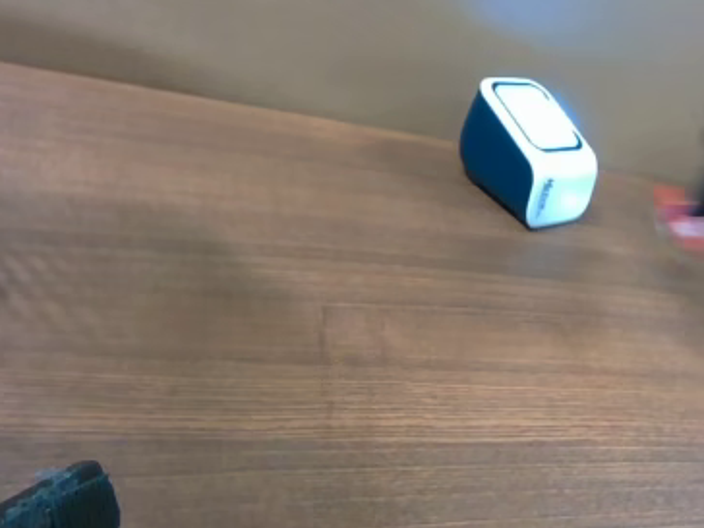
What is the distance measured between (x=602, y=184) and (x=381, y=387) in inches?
16.79

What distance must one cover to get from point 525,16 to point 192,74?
1.018ft

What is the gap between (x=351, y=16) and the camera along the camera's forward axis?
0.566m

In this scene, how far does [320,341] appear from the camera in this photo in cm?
36.0

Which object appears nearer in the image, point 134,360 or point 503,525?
point 503,525

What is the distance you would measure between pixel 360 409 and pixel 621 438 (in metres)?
0.154

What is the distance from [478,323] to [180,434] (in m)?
0.198

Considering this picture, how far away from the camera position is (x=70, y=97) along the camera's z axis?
53.2 cm

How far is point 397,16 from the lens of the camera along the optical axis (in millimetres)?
570

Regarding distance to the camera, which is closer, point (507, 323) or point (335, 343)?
point (335, 343)

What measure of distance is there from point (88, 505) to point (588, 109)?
65.5 centimetres

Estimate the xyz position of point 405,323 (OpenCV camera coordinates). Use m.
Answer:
(0.034, 0.037, 0.389)

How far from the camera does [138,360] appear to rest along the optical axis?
32.3cm

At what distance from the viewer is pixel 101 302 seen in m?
0.350

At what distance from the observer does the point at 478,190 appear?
56.4cm

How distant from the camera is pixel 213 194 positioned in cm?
46.3

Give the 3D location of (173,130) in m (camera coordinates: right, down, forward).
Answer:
(-0.140, -0.106, 0.525)

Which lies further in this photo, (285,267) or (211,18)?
(211,18)

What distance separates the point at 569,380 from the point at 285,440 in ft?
0.602

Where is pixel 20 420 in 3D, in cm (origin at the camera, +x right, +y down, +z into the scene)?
(-13.8, 6.6, 28.3)

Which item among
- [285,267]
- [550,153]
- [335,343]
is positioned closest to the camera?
[335,343]

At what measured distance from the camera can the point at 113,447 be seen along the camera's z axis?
280 mm

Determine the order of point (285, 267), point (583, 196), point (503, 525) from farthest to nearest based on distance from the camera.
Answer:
point (583, 196) → point (285, 267) → point (503, 525)
